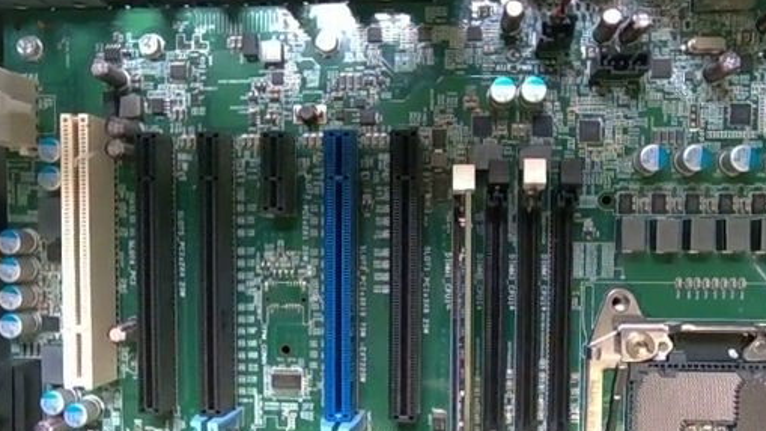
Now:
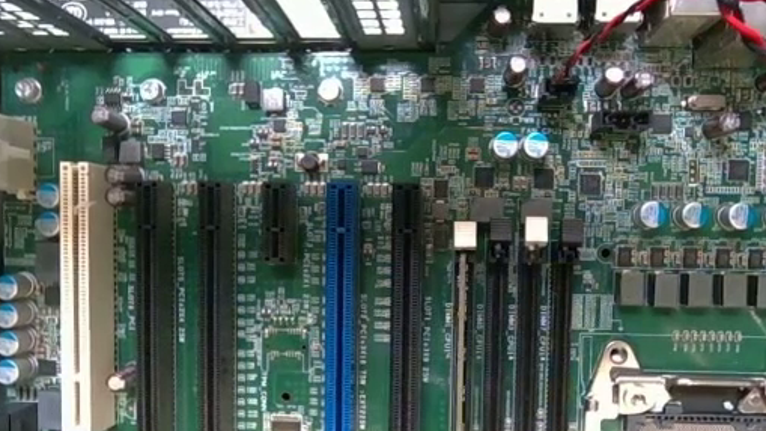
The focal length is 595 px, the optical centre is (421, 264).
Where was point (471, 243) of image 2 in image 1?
[470, 187]
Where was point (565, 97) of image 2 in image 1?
[562, 39]
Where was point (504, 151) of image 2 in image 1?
[502, 96]
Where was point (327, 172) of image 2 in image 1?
[325, 123]
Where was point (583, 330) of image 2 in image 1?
[584, 279]
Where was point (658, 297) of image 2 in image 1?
[660, 243]
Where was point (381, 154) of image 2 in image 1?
[379, 104]
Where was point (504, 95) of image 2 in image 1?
[502, 43]
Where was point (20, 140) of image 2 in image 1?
[21, 95]
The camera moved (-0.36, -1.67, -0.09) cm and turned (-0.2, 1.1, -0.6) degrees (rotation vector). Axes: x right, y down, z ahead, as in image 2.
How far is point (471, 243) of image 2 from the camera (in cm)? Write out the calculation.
In image 1: (470, 187)
Lens distortion: small
Corrected for the turn = (470, 187) rotated by (0.2, -1.1, 0.6) degrees = (459, 185)
Disparity in y = 185 - 243 = -58 px
Pixels from centre = 185 - 264 = -79 px
Depth = (focal length * move down - pixels from centre * move ahead) / disparity = (595 * (-1.67) - (-79) * (-0.09)) / (-58) = (-993.65 - 7.11) / (-58) = -1000.76 / (-58) = 17.3 cm
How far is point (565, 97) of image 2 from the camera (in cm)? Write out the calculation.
In image 1: (562, 39)
Lens distortion: small
Corrected for the turn = (562, 39) rotated by (0.2, -1.1, 0.6) degrees = (553, 39)
Disparity in y = 39 - 97 = -58 px
Pixels from centre = 39 - 264 = -225 px
Depth = (focal length * move down - pixels from centre * move ahead) / disparity = (595 * (-1.67) - (-225) * (-0.09)) / (-58) = (-993.65 - 20.25) / (-58) = -1013.9 / (-58) = 17.5 cm
